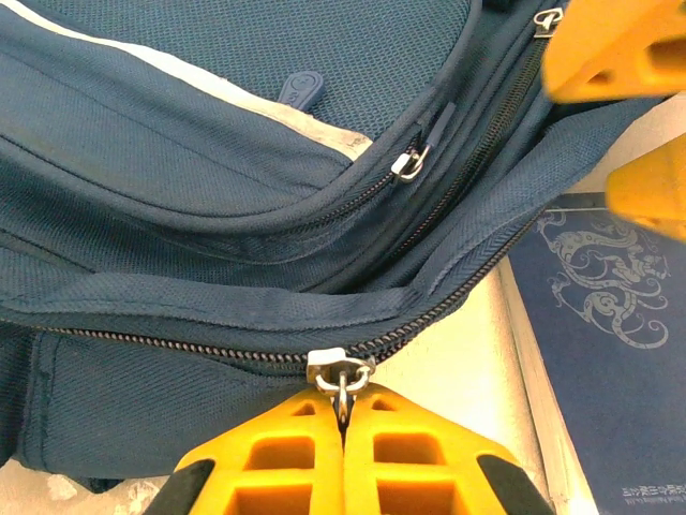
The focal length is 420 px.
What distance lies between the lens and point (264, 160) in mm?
130

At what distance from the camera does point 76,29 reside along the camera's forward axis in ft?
0.522

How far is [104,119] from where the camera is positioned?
0.137m

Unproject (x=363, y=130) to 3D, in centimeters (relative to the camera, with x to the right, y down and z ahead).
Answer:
(0.8, -4.0, 13.5)

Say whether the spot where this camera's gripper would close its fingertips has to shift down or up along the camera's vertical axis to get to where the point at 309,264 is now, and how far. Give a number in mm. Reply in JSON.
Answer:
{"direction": "up", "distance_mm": 31}

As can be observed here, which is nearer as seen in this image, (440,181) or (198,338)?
(198,338)

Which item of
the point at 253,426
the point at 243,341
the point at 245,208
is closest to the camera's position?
the point at 253,426

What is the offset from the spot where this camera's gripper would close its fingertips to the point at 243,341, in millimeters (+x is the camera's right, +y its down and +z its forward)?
(-22, -15, 0)

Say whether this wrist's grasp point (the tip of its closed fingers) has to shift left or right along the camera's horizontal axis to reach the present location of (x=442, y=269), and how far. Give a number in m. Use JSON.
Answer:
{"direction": "right", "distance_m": 0.024}

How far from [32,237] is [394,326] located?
0.367ft

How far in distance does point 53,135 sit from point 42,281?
2.02 inches

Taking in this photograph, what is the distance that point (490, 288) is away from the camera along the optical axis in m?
0.177

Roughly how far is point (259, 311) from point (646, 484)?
0.142m

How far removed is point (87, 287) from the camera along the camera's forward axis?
10.3cm

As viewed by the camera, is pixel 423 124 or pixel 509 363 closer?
pixel 423 124

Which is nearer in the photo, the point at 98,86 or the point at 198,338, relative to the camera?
the point at 198,338

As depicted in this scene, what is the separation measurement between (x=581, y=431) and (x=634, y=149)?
13.9 cm

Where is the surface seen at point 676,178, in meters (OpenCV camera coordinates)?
(0.110, -0.025, 0.135)

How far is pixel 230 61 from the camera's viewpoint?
0.494 feet

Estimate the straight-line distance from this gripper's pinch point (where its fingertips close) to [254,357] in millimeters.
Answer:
23

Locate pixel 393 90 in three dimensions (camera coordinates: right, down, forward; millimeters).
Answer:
(19, -55, 141)

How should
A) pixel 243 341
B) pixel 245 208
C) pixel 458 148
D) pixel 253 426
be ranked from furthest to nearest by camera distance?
1. pixel 458 148
2. pixel 245 208
3. pixel 243 341
4. pixel 253 426

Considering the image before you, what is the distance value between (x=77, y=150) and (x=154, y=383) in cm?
7.5

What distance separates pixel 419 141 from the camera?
138 mm

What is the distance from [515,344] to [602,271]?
0.046m

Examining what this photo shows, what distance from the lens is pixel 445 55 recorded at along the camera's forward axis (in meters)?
0.148

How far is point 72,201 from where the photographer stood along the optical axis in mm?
125
